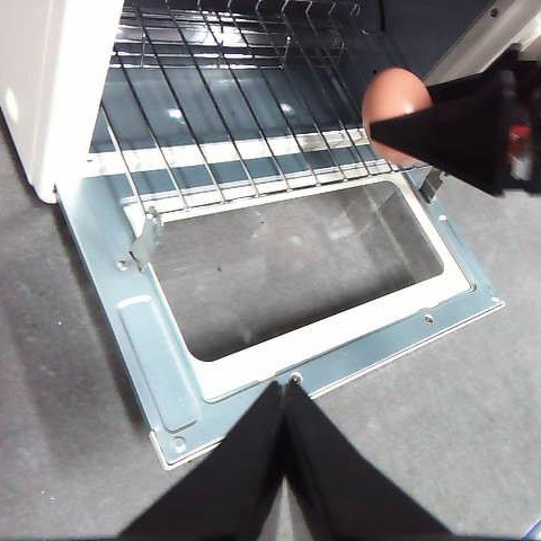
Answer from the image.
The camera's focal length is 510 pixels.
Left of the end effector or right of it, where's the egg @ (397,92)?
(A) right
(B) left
(A) right

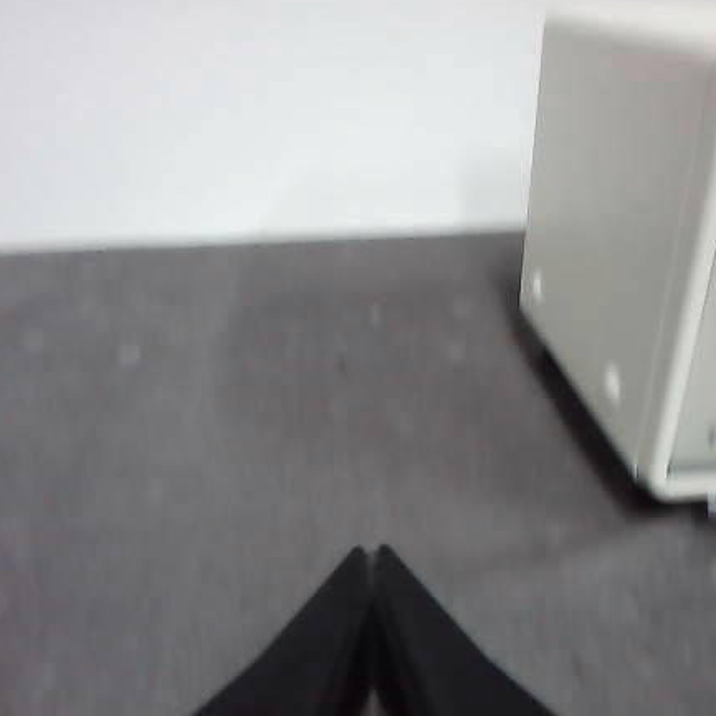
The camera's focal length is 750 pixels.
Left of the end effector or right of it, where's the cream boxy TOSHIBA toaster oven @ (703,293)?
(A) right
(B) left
(A) right

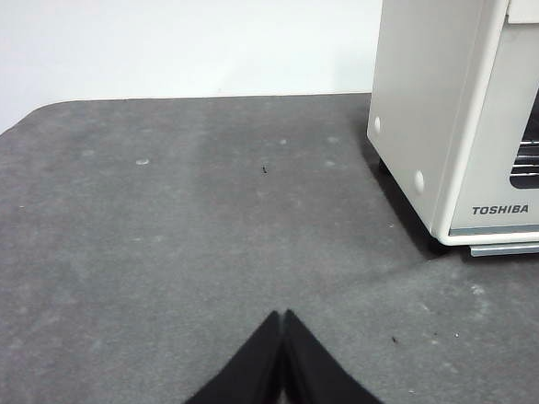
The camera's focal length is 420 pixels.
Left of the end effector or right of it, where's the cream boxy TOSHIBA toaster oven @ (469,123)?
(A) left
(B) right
(B) right

